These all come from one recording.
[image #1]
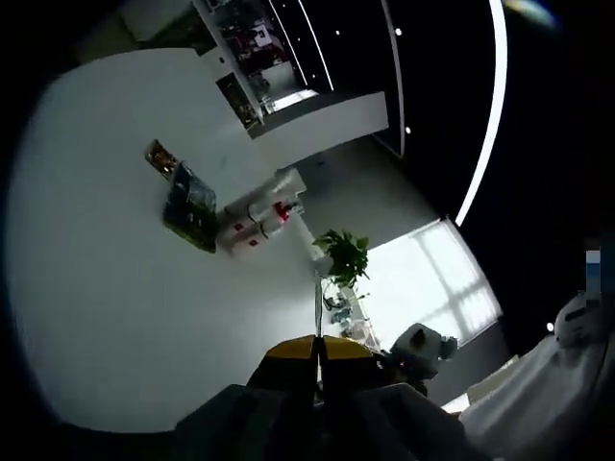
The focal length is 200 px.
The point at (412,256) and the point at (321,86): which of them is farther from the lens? point at (321,86)
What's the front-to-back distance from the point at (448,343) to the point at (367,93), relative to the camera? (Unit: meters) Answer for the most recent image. 2.02
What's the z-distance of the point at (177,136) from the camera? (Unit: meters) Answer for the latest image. 0.29
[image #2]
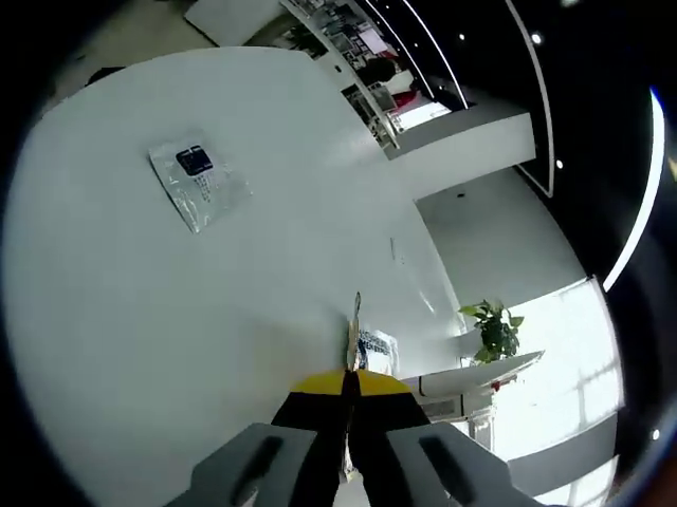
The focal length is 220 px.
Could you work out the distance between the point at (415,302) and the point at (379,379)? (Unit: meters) 0.36
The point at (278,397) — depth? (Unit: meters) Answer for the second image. 0.11
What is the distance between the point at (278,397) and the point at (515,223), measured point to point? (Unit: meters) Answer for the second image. 3.29
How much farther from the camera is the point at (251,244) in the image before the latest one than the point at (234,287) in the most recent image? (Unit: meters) 0.26
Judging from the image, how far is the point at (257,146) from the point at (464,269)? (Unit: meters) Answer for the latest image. 2.83
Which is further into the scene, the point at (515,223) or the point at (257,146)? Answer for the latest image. point at (515,223)
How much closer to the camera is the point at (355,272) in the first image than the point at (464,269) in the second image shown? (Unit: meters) 1.32
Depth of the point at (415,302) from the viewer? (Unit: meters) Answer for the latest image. 0.43
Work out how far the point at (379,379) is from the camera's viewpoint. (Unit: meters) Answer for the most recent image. 0.09
